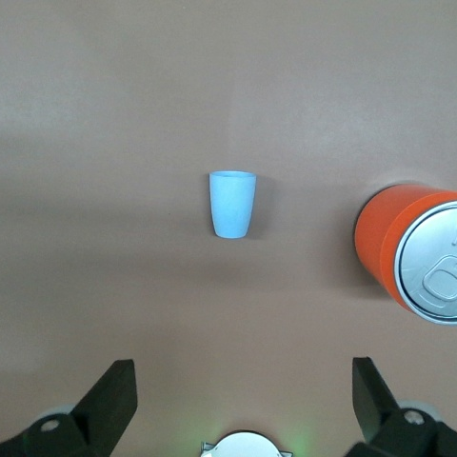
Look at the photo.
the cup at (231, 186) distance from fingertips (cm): 43.6
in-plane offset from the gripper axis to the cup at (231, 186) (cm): 4.3 left, then 8.0 up
